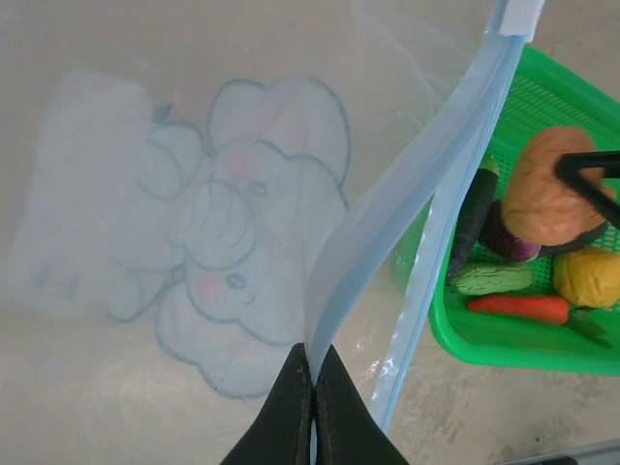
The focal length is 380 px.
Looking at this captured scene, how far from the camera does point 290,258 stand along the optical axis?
1.089 feet

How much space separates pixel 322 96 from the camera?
1.130 ft

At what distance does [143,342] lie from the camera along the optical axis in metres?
0.287

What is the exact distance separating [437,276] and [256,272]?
14.6cm

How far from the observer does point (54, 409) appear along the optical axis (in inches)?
10.43

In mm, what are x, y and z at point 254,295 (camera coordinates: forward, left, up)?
(322, 44, -56)

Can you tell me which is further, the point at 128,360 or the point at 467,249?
the point at 467,249

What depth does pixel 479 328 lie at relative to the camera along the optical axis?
36.0cm

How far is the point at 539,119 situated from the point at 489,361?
0.831 ft

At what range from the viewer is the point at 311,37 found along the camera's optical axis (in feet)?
1.093

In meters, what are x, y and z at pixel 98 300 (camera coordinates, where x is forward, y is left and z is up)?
(0.273, 0.151, -0.051)

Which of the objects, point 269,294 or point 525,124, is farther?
point 525,124

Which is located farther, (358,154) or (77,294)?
(358,154)

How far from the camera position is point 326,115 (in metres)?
0.347

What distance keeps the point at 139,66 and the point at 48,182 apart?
4.12 inches

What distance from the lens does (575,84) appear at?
34.3cm

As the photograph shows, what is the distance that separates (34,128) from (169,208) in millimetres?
101
